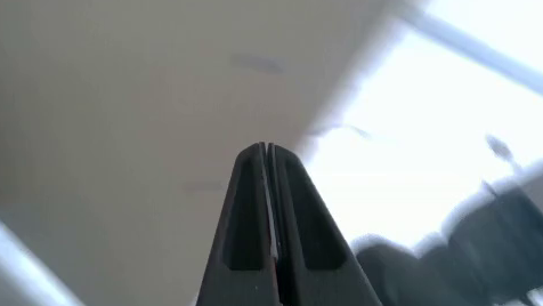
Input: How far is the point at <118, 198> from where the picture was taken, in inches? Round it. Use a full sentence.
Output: From where the picture was taken, the point at <118, 198> is about 19 inches away.
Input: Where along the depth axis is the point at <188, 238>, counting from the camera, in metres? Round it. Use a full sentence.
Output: The point at <188, 238> has a depth from the camera of 0.52 metres.
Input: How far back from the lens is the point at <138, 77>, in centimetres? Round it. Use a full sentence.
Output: The estimated depth of the point at <138, 77> from the camera is 34 centimetres.
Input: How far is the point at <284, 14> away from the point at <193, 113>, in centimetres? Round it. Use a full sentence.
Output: The real-world distance between the point at <284, 14> and the point at <193, 113> is approximately 13 centimetres.
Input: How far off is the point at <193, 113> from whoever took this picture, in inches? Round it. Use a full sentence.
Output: Relative to the camera, the point at <193, 113> sits at a depth of 14 inches.
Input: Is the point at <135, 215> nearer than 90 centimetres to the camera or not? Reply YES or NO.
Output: YES
